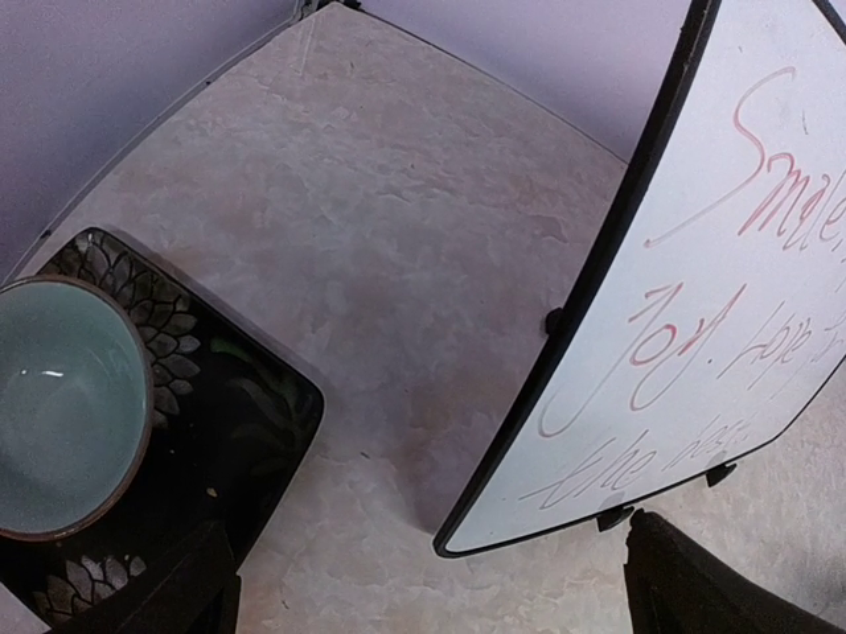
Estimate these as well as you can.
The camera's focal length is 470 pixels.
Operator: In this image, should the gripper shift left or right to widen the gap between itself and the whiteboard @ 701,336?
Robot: left
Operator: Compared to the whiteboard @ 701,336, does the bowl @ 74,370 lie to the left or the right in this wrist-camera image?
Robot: left
